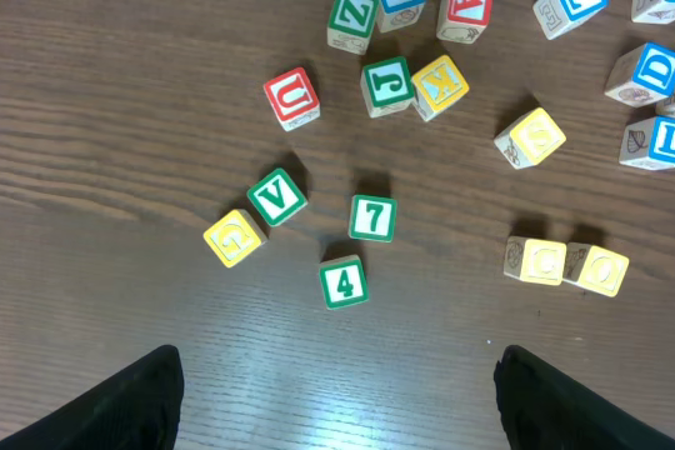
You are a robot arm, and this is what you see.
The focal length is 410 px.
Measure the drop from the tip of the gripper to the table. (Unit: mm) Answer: The drop is 216 mm.
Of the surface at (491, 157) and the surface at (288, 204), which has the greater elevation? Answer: It's the surface at (288, 204).
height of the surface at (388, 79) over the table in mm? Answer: Its height is 30 mm.
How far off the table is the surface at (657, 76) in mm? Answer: It's 30 mm up.
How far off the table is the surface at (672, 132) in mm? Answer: It's 30 mm up.
